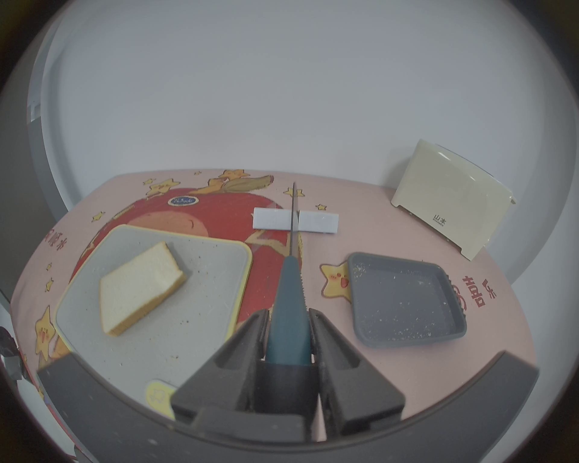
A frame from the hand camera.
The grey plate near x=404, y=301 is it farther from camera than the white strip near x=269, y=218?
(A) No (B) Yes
A
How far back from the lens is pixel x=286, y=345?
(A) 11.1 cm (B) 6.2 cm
B
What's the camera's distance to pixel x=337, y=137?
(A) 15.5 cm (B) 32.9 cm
B
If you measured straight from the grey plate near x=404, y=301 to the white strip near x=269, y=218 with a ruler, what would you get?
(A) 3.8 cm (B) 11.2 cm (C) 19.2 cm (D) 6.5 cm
C
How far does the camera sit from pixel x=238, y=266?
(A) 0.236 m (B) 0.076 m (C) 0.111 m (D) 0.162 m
D
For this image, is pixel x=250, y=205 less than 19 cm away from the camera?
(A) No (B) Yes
A
